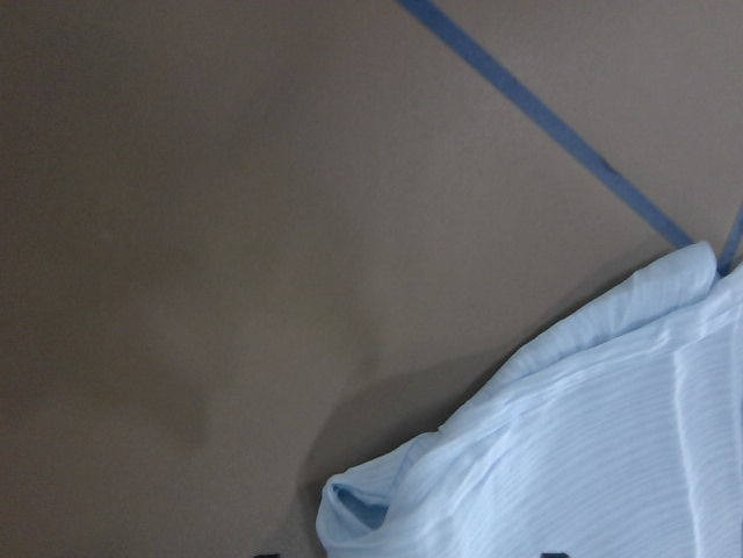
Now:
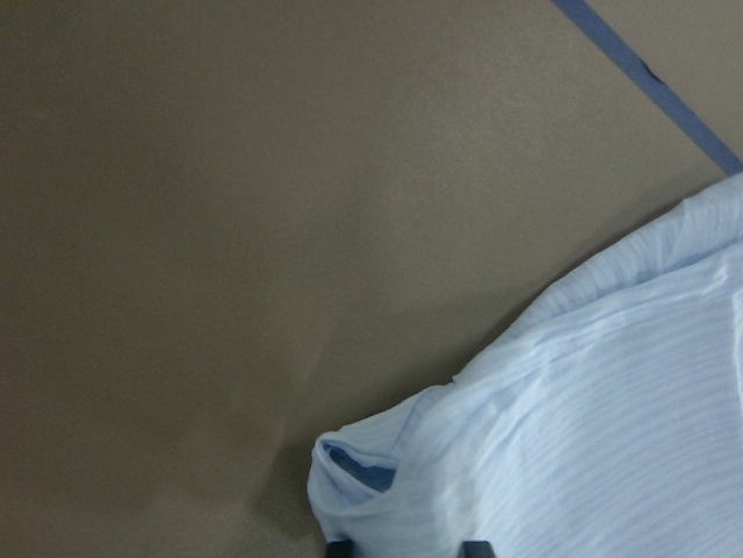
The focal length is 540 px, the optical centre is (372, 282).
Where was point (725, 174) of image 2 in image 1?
[673, 247]
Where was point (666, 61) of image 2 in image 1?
[621, 154]
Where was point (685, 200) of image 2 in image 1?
[635, 274]
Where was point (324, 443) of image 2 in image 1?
[333, 485]
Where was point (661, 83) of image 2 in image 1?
[616, 173]
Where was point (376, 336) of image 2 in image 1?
[377, 394]
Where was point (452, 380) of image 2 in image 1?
[438, 430]
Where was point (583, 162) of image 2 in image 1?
[549, 243]
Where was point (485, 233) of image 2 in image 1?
[467, 306]
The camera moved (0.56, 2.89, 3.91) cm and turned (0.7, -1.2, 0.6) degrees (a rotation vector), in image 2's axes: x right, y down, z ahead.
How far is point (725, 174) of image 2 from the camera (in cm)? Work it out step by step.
Match in image 1: (673, 247)
Lens distortion: small
Corrected for the turn = (673, 247) rotated by (-0.7, 1.2, -0.6) degrees = (687, 250)
Shift in y = 250 − 174 = 76 px
Pixels from centre = 250 − 282 = -32 px
Depth = (focal length × move down − pixels from centre × move ahead) ÷ shift = (540 × 2.89 − (-32) × 3.91) ÷ 76 = (1560.6 − (-125.12)) ÷ 76 = 1685.72 ÷ 76 = 22.2 cm
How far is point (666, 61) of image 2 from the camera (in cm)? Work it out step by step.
Match in image 1: (621, 154)
Lens distortion: small
Corrected for the turn = (621, 154) rotated by (-0.7, 1.2, -0.6) degrees = (633, 157)
Shift in y = 157 − 61 = 96 px
Pixels from centre = 157 − 282 = -125 px
Depth = (focal length × move down − pixels from centre × move ahead) ÷ shift = (540 × 2.89 − (-125) × 3.91) ÷ 96 = (1560.6 − (-488.75)) ÷ 96 = 2049.35 ÷ 96 = 21.3 cm
